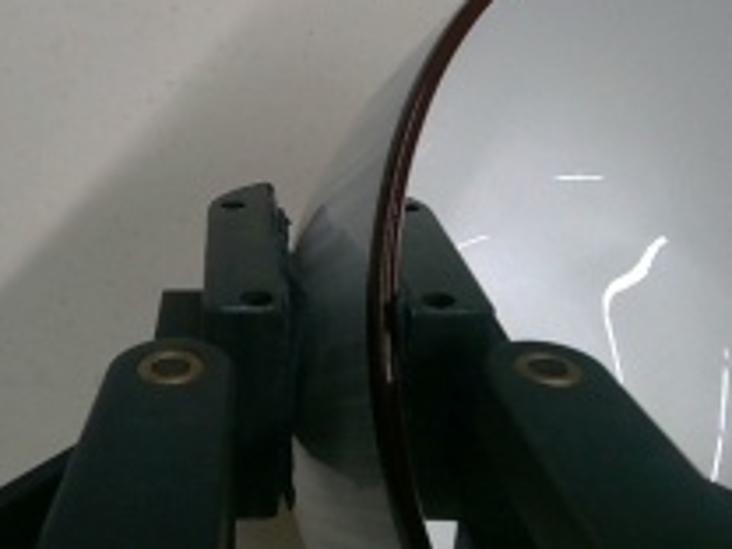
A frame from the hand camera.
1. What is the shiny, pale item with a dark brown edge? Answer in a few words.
A glossy bowl or similar dish
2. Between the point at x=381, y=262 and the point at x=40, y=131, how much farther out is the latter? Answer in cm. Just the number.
4.2
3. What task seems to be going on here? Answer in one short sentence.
A gripper seems to be grasping a dish by its rim, either to pick it up or to set it down.
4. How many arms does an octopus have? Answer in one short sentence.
An octopus has eight arms.
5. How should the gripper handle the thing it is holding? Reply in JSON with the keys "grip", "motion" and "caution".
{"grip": "pinch the rim firmly but gently between both fingers", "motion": "lift slowly and keep it level", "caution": "the glossy surface may be slippery, so avoid knocking or dropping it"}
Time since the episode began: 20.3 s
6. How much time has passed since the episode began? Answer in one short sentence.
20.3 seconds have passed since the episode began.
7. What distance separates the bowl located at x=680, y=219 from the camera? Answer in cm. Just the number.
15.5
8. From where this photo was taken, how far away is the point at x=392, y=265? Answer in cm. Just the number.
8.5
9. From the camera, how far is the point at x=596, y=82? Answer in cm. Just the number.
13.7
